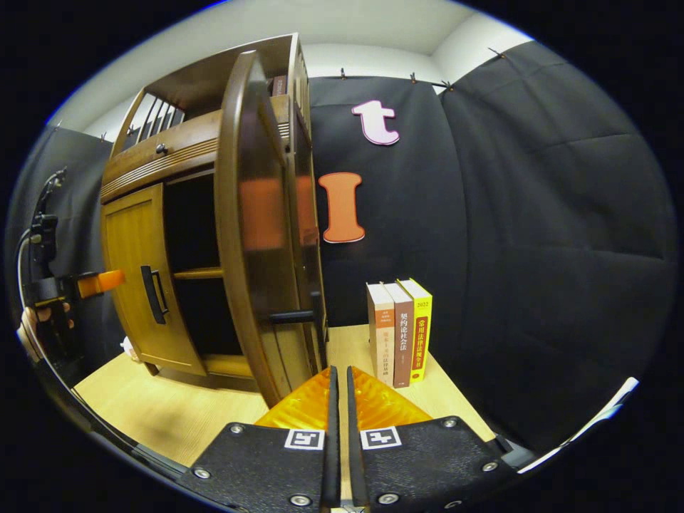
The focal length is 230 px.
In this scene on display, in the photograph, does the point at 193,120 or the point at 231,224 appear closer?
the point at 231,224

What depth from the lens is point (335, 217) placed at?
0.986 metres

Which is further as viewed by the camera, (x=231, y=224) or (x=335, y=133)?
(x=335, y=133)

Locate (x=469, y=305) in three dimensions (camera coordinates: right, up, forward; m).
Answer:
(0.659, -0.279, 1.020)

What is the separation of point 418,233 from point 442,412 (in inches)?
32.93

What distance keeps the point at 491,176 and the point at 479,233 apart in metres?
0.313

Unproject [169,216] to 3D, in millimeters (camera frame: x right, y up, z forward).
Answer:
(-378, 104, 393)

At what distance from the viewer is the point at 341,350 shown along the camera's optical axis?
0.801 meters

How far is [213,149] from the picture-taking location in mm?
353

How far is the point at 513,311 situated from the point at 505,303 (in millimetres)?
60

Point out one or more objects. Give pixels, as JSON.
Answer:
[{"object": "wooden tabletop", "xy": [164, 410]}]

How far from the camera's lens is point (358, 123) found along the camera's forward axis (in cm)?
92.6

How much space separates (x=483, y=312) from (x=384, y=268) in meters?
0.559

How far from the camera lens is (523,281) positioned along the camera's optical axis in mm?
696

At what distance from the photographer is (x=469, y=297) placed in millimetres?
1025

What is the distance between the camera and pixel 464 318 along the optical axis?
3.477 ft

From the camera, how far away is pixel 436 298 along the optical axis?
41.46 inches

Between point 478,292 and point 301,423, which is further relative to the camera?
point 478,292
